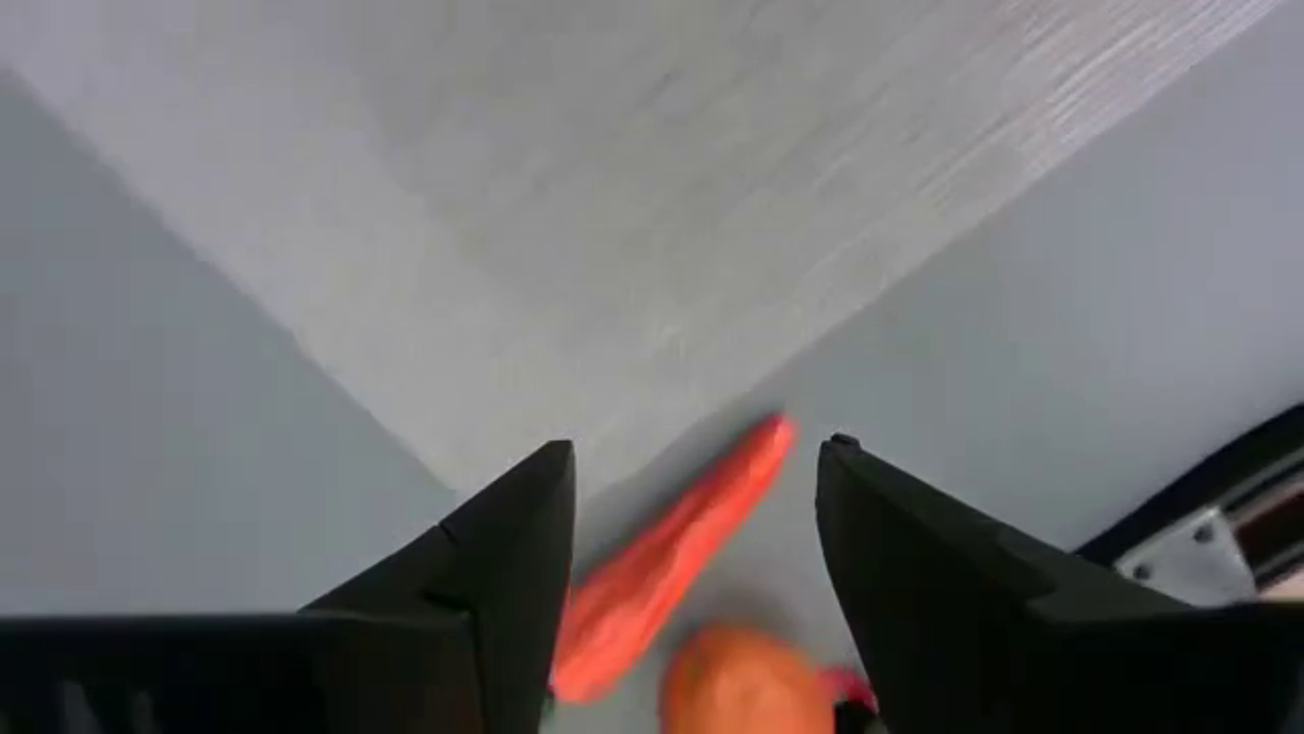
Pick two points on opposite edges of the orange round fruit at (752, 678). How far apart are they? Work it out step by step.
Actual size ≈ 6.8 cm
Edge pixels: (665, 678), (820, 678)
Apparent size = 820 - 665 = 155 px
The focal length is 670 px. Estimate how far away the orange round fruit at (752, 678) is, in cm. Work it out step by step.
Distance from the camera = focal length · actual size / apparent size = 670 · 6.8 / 155 = 29.4 cm
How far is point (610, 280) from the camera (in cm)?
24.6
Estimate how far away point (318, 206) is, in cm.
22.9
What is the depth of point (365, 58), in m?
0.213
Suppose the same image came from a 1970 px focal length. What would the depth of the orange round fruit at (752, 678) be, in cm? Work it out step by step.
Distance from the camera = focal length · actual size / apparent size = 1970 · 6.8 / 155 = 86.4 cm
